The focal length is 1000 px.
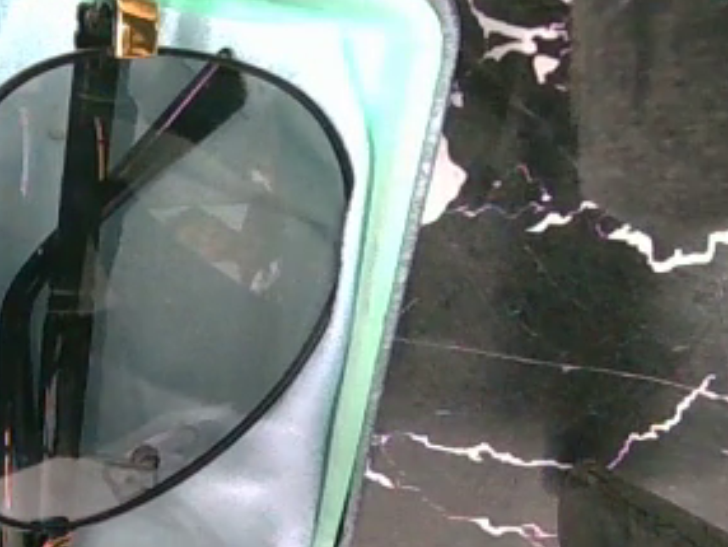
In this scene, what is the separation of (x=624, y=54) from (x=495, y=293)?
2.57 inches

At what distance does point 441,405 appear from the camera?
0.497 feet

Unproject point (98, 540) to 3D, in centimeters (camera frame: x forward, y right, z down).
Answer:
(13.6, -3.8, 3.8)

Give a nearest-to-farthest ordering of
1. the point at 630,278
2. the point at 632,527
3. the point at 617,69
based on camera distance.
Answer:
the point at 617,69, the point at 632,527, the point at 630,278

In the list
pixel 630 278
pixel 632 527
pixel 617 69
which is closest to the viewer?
pixel 617 69

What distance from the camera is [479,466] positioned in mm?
154

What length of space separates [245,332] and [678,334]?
6.1 centimetres

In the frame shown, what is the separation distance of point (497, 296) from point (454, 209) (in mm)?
14

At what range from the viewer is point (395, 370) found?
0.493ft

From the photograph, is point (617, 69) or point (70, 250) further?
point (70, 250)

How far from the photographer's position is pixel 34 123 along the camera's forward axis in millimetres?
127

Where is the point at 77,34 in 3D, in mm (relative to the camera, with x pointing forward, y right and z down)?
(125, -36, -30)

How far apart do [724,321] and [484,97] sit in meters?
0.046

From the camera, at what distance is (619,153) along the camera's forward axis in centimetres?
9.4

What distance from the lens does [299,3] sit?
13.0cm

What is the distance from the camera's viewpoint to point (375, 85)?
13.3 cm

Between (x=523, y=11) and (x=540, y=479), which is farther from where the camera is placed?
(x=540, y=479)

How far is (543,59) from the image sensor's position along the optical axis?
0.440ft

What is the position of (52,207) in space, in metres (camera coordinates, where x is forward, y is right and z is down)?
(0.130, -0.041, -0.009)

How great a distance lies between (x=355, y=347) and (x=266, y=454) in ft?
0.064

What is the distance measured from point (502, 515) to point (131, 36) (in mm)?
90

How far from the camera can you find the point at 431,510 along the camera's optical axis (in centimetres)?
15.7
